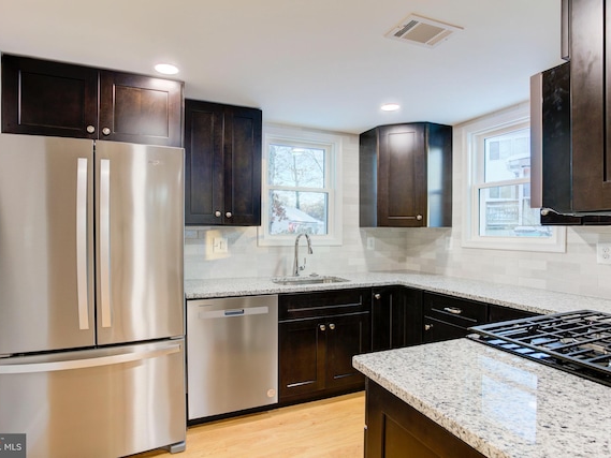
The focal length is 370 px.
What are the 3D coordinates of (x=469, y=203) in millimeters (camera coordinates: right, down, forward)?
(1435, -225, 3257)

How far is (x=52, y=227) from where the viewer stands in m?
1.86

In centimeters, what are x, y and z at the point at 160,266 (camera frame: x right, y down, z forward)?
(-83, 22, 208)

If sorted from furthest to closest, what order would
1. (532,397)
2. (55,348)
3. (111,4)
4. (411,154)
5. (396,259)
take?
(396,259), (411,154), (55,348), (111,4), (532,397)

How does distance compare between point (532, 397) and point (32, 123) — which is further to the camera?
point (32, 123)

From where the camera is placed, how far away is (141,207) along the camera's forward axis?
6.67ft

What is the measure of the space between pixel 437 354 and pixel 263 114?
96.0 inches

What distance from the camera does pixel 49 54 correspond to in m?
1.98

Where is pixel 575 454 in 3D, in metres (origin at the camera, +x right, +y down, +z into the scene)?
(0.47, 0.40, 0.66)

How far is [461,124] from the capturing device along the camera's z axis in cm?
330

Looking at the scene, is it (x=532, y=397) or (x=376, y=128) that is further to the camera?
(x=376, y=128)

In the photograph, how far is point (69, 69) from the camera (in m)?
2.10

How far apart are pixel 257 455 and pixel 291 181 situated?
2200mm

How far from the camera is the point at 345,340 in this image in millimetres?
2857

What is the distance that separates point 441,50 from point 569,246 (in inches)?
62.5

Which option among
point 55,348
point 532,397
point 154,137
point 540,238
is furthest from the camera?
point 540,238

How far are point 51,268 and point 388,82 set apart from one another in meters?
2.23

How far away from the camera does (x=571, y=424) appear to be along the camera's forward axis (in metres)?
0.76

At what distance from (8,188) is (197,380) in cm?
155

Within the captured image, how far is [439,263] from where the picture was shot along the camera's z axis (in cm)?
349

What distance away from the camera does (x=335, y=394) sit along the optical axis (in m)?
2.89

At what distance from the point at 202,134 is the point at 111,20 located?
1.08 meters

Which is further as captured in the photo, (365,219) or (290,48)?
(365,219)
